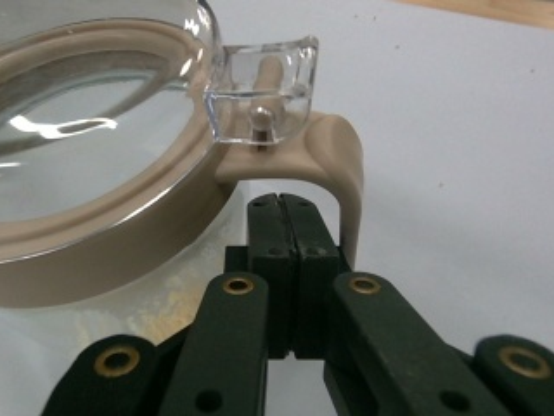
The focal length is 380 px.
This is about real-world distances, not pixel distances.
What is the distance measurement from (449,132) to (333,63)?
3.56 inches

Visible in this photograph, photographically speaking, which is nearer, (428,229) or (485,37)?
(428,229)

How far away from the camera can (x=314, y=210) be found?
0.317ft

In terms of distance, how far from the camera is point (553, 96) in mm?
218

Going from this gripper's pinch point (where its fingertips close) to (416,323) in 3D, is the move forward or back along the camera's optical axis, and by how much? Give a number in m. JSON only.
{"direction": "back", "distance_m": 0.051}

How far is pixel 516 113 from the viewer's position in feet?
0.688

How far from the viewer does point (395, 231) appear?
16.6 cm

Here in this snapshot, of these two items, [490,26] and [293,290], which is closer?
[293,290]

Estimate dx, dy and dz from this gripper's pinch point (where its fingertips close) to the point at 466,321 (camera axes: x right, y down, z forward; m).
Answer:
(0.068, 0.034, 0.027)

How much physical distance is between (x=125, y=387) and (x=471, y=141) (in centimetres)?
19.9

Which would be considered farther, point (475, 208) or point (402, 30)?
point (402, 30)

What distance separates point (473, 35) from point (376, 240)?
0.611 ft

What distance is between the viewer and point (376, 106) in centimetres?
22.0

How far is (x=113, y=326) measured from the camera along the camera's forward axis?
0.444 ft

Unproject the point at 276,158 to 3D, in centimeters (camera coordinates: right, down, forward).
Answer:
(0.0, -1.1, 8.7)

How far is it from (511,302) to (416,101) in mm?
123

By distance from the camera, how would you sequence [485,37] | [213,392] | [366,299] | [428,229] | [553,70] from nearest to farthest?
[213,392]
[366,299]
[428,229]
[553,70]
[485,37]

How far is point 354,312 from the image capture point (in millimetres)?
65

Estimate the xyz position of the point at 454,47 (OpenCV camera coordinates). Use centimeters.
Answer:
(11.6, -10.5, 25.5)

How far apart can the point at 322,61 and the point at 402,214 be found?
0.132 meters

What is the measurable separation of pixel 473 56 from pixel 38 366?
28.7cm

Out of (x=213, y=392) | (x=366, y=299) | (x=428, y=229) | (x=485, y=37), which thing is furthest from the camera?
(x=485, y=37)

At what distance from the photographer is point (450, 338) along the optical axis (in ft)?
0.448

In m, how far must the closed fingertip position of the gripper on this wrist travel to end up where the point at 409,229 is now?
0.078

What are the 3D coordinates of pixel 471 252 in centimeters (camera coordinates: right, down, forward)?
(7.8, 1.8, 15.8)

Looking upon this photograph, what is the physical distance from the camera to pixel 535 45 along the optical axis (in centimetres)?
25.0

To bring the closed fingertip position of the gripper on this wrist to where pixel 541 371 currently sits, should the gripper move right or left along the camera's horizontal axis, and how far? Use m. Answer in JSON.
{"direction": "right", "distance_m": 0.037}
